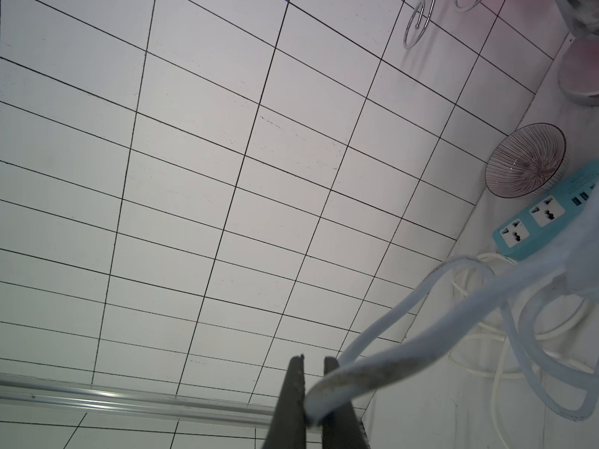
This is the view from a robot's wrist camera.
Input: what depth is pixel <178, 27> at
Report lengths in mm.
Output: 348 millimeters
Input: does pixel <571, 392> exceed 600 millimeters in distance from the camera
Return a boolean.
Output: False
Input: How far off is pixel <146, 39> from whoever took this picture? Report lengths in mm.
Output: 348 millimeters
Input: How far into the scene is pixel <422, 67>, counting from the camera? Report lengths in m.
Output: 0.408 meters
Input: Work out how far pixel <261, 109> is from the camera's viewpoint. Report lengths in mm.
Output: 395 millimeters
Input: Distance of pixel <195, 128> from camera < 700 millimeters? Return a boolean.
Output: True
